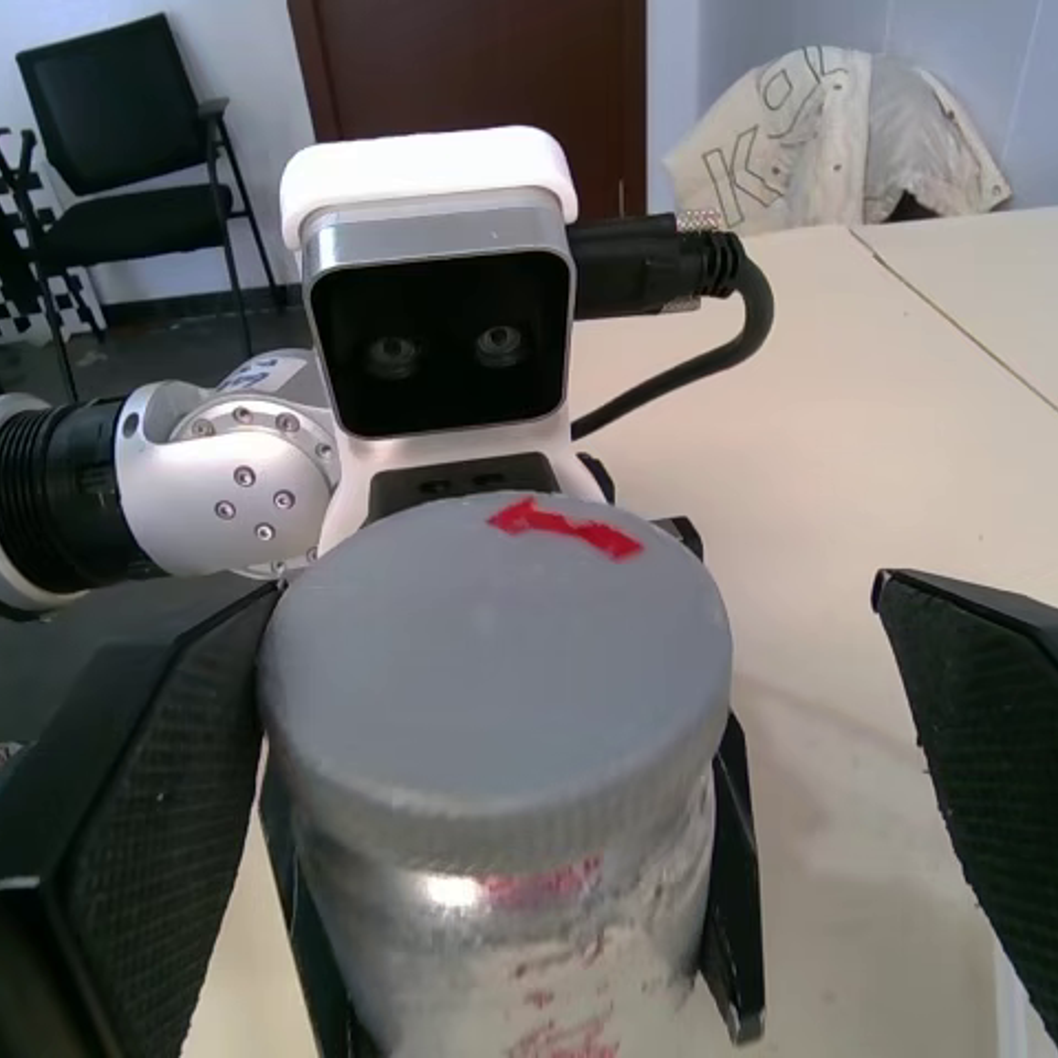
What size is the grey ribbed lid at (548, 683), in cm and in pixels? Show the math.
True size ≈ 4.6 cm
Endpoints: (261, 683), (728, 683)
Size in the image = 728 − 261 = 467 px
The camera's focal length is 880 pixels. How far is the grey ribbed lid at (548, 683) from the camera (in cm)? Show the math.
Depth = focal length × true size / size in the image = 880 × 4.6 / 467 = 8.7 cm
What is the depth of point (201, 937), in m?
0.072
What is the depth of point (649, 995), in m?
0.096
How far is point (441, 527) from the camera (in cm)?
10.4
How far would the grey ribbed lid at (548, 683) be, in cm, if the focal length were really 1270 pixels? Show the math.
Depth = focal length × true size / size in the image = 1270 × 4.6 / 467 = 12.5 cm
